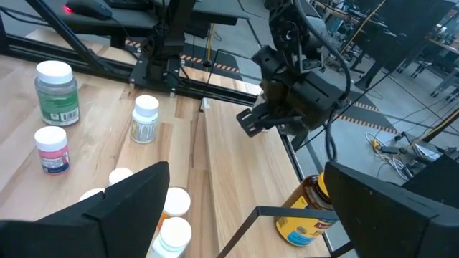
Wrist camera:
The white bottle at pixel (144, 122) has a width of 4.8 centimeters.
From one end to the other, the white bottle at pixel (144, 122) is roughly 10.2 centimeters.
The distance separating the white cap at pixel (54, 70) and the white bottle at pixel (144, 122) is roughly 17.1 centimeters.
